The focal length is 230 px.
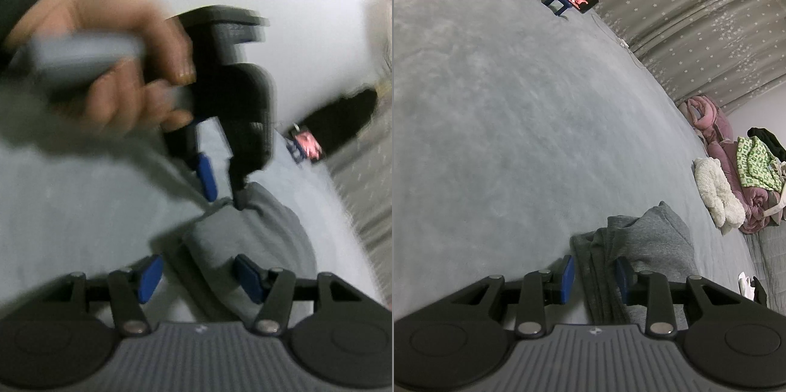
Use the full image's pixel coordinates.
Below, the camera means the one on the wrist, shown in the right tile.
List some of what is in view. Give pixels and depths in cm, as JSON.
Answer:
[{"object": "starred curtain", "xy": [698, 44], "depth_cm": 170.9}, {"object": "grey garment", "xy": [640, 241], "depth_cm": 15.1}, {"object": "grey bedspread", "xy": [472, 135], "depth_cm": 13.0}]

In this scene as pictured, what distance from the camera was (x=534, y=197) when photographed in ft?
0.505

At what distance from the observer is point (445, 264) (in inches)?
3.48

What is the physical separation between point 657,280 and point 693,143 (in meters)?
1.178

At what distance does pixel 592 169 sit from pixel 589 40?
1.693 ft

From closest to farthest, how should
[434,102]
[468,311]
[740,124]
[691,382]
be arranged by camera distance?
[691,382] → [468,311] → [434,102] → [740,124]

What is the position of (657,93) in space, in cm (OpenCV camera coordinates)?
(31.0, -48.6, 93.5)

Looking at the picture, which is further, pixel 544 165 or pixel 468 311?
pixel 544 165

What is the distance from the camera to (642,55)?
6.272 ft

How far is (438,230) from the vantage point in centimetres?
9.2

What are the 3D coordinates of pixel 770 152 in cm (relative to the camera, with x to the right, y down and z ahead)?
(135.1, -35.4, 124.7)

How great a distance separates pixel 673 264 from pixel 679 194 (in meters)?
0.324

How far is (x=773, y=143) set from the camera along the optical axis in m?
1.298

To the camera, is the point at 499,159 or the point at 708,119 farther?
the point at 708,119

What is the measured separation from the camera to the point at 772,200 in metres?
1.127

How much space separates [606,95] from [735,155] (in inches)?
55.13

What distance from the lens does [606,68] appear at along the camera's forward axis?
0.484 m

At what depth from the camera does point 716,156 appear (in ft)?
4.722
